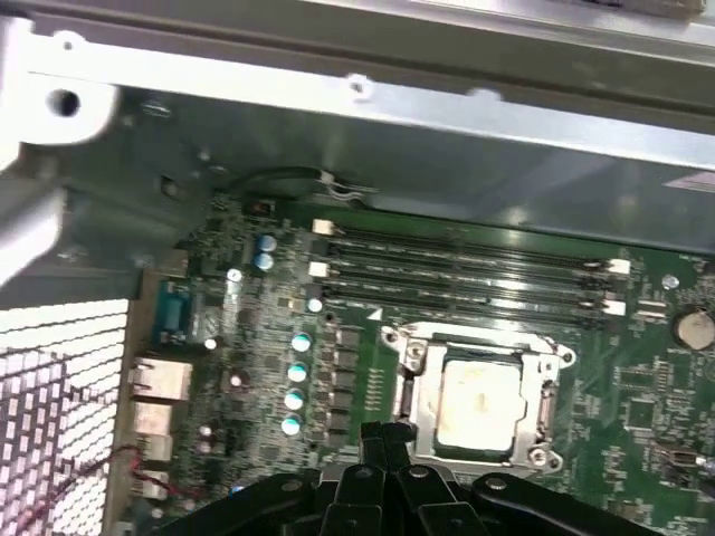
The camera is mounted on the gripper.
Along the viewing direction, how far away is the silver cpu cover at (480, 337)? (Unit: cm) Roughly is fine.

approx. 23 cm

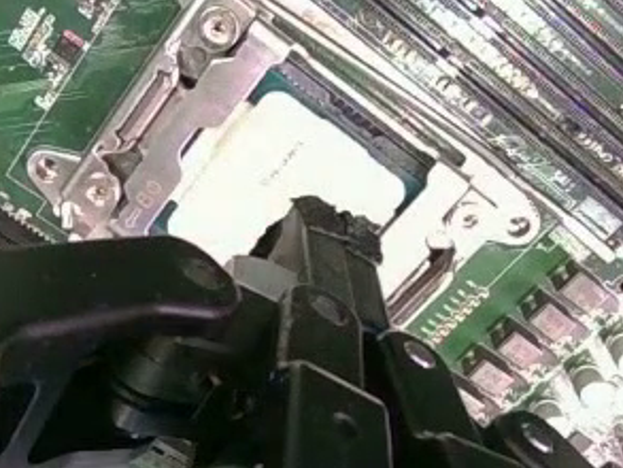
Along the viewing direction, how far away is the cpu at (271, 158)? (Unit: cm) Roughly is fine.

approx. 18 cm

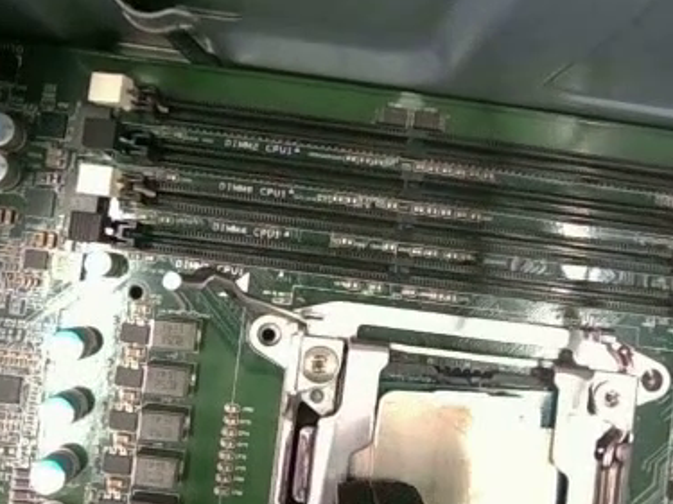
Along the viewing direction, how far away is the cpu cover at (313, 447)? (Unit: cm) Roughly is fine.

approx. 16 cm

